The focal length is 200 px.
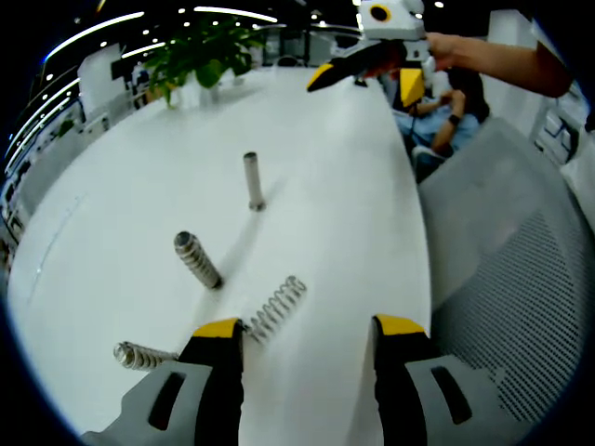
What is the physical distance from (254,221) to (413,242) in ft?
0.509

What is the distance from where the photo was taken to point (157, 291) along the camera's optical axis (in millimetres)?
126

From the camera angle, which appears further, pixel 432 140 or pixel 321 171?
pixel 432 140

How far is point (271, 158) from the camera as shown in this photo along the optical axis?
249 mm

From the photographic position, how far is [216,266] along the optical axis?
0.148 m

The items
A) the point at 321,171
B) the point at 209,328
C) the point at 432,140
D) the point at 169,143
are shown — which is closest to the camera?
the point at 209,328

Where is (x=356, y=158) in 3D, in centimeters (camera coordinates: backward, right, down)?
(-26.3, 7.5, -9.9)

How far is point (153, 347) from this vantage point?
0.314ft

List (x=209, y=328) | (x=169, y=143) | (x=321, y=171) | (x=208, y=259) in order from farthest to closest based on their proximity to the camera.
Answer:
(x=169, y=143)
(x=321, y=171)
(x=208, y=259)
(x=209, y=328)

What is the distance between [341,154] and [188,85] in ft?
1.653

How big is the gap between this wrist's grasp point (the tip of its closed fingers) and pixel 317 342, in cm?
1.9

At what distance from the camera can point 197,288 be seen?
133 mm

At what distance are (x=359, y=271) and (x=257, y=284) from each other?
0.262 feet

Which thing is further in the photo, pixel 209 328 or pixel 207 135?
pixel 207 135

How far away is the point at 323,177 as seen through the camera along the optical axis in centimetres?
22.6

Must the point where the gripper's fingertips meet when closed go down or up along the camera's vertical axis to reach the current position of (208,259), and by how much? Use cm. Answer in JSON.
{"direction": "up", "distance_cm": 3.7}

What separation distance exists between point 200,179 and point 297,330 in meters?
0.204

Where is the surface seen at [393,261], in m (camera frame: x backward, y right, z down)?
(-0.158, 0.079, 0.030)

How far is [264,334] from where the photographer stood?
4.63 inches

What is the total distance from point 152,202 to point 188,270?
124 millimetres

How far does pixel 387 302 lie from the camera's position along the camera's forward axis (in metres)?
0.135

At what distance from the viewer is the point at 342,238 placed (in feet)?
0.564

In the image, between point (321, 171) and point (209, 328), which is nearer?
point (209, 328)

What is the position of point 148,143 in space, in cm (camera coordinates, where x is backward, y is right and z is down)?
(-30.5, -34.4, -18.6)

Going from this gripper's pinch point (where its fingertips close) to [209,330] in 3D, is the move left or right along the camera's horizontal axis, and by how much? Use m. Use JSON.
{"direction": "left", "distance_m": 0.054}

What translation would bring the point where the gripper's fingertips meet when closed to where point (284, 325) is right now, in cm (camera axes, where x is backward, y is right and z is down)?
(-0.7, -1.7, 0.8)

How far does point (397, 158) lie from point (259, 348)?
1.014 ft
